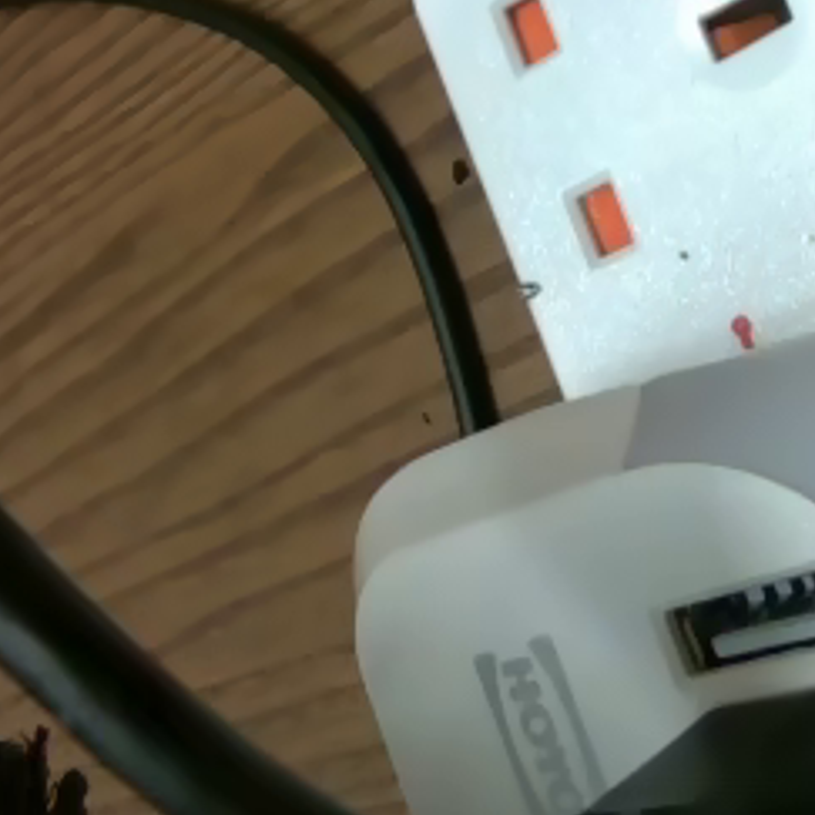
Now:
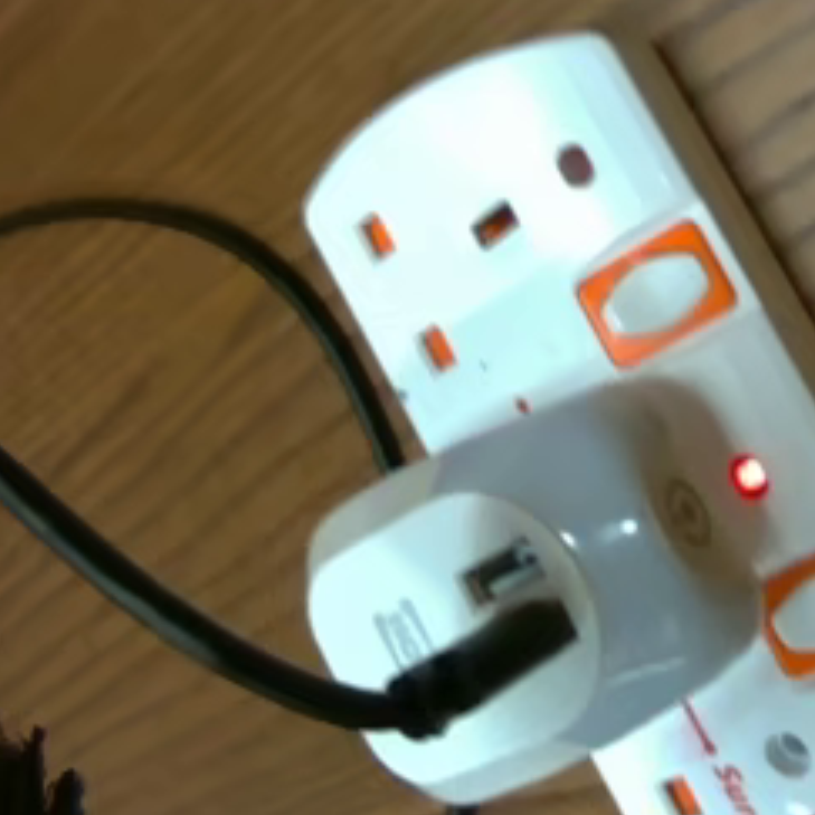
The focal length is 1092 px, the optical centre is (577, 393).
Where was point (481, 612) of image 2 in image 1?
[697, 688]
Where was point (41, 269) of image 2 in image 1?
[11, 72]
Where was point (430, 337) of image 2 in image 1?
[594, 197]
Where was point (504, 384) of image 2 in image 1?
[718, 290]
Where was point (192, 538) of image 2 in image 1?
[168, 463]
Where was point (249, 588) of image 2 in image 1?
[237, 538]
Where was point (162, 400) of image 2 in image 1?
[152, 268]
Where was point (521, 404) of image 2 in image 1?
[741, 327]
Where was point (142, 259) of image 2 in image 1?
[149, 67]
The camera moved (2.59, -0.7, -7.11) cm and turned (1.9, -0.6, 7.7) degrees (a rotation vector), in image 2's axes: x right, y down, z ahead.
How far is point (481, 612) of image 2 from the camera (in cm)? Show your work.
In image 1: (697, 688)
Lens distortion: small
Without the rotation = (697, 688) rotated by (-1.9, 0.6, -7.7) degrees = (751, 708)
Disparity in x = 751 − 481 = 270 px
Pixels from centre = 751 − 577 = 174 px
Depth = (focal length × move right − pixels from centre × move ahead) / disparity = (1092 × 2.59 − 174 × (-7.11)) / 270 = (2828.28 − (-1237.14)) / 270 = 4065.42 / 270 = 15.1 cm
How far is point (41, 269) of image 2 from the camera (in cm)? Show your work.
In image 1: (11, 72)
Lens distortion: small
Without the rotation = (11, 72) rotated by (-1.9, 0.6, -7.7) degrees = (-5, 189)
Disparity in y = 189 − 269 = -80 px
Pixels from centre = 189 − 393 = -204 px
Depth = (focal length × move down − pixels from centre × move ahead) / disparity = (1092 × (-0.7) − (-204) × (-7.11)) / (-80) = (-764.4 − 1450.44) / (-80) = -2214.84 / (-80) = 27.7 cm
